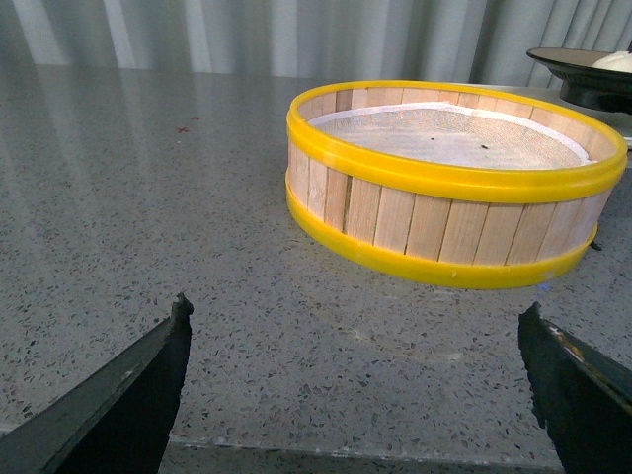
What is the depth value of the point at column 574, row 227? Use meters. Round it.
0.21 m.
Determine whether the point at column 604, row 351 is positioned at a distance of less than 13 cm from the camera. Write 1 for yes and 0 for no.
0
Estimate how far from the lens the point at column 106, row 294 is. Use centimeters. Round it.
It's about 20 cm away.
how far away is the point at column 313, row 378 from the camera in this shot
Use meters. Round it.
Looks like 0.16 m.
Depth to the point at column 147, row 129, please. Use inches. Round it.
Depth: 17 in.
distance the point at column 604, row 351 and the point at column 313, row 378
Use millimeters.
Just about 138 mm.
